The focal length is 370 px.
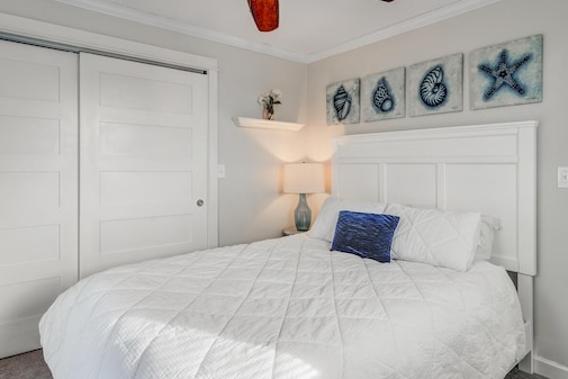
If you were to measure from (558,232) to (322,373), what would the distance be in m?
1.83

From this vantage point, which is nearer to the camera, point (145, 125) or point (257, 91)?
point (145, 125)

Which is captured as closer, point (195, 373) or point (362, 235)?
point (195, 373)

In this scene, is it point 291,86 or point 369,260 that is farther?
point 291,86

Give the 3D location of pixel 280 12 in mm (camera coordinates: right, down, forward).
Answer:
(-21, -1311, 2721)

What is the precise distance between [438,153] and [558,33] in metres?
0.98

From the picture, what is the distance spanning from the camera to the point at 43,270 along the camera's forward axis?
2541mm

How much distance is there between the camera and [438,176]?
2.62 metres

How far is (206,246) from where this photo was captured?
10.5 ft

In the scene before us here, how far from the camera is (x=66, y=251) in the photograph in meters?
2.61

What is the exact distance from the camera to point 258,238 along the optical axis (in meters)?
3.53

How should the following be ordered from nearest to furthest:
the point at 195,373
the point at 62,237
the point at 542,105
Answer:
1. the point at 195,373
2. the point at 542,105
3. the point at 62,237

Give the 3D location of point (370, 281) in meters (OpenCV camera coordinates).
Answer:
(0.43, 0.46, 1.83)

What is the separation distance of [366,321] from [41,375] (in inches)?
80.4

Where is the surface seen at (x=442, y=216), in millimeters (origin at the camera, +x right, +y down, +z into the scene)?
(985, 167, 2248)

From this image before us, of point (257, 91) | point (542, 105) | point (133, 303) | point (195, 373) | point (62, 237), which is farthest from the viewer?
point (257, 91)

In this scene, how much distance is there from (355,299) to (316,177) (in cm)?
195

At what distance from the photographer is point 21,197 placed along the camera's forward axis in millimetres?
2444

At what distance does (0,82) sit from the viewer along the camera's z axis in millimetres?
2360

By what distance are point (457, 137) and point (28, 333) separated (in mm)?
3170

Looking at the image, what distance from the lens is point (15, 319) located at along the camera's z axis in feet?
8.10

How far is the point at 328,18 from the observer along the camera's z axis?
111 inches

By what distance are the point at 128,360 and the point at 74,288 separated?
887mm
